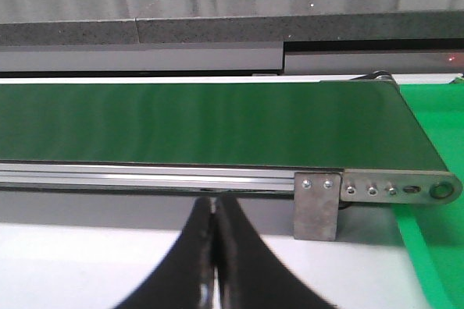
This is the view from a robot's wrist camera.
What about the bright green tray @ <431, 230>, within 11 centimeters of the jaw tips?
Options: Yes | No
No
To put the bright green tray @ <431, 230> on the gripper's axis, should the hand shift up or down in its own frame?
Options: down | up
down
